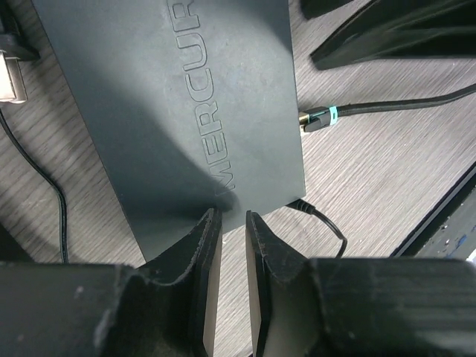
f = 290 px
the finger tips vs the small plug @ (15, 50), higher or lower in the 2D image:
lower
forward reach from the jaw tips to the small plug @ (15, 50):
1.6 centimetres
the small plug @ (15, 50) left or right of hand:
left
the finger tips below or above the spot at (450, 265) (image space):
above
